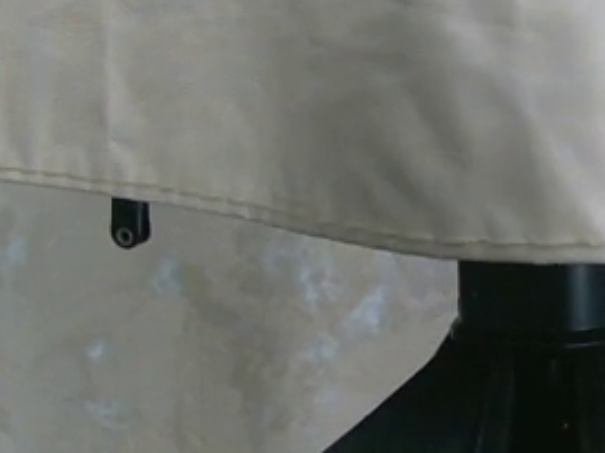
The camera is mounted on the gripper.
Tell me if the surface at <128, 259> is nearer to the camera than 30cm. True or false?
False.
How much distance separates the camera from the surface at <338, 302> (centimetres)? Number only.
51.8
How far away from the viewer does the surface at <181, 288> sit (centimetres)? Number only.
51.5
Please estimate how far the surface at <204, 358> lies from the surface at <128, 259>. Report lengths in centimetres. Number only.
6.1
How far away does the surface at <414, 264> sit from the point where this was shot (centimetres)? Number only.
52.4
